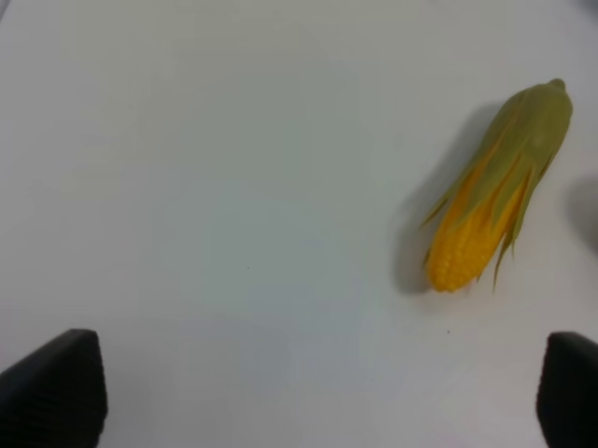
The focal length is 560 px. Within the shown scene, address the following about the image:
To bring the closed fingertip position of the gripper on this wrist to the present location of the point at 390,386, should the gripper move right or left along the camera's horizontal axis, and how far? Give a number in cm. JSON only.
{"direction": "right", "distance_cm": 5.3}

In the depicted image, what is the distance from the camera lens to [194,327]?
392 mm

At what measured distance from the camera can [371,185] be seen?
1.467 feet

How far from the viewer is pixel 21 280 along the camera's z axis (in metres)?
0.40

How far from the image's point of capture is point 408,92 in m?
0.48

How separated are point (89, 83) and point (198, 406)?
0.931 feet

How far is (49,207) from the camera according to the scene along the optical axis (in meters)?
0.43

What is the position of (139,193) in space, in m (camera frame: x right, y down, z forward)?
(-0.127, -0.026, 0.439)

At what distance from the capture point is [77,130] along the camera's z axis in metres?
0.46

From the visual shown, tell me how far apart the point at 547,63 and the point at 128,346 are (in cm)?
40.8

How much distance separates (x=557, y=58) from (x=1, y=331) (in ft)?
1.59

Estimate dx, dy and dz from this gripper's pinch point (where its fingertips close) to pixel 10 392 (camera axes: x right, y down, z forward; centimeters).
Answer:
(-5.1, -0.3, -3.1)

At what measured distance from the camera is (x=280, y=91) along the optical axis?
0.48m

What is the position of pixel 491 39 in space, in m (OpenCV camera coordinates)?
(0.163, -0.164, 0.500)

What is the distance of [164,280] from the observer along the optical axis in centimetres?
40.8

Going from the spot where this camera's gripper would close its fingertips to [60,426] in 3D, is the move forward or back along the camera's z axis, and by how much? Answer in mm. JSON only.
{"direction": "back", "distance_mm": 19}

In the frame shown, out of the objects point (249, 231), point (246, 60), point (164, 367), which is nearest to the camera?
point (164, 367)

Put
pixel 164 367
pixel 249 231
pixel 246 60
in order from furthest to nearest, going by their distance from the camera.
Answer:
pixel 246 60
pixel 249 231
pixel 164 367

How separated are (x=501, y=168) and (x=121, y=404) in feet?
0.98

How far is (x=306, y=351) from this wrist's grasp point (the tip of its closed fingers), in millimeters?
268

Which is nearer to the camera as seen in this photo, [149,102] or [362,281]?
[362,281]

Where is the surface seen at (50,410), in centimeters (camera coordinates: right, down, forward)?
(-4.5, 3.2, 10.1)

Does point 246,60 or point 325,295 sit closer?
point 325,295

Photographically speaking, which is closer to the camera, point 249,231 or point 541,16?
point 249,231

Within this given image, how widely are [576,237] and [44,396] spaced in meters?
0.42

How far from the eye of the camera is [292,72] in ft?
1.59

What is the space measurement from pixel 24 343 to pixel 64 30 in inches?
11.00
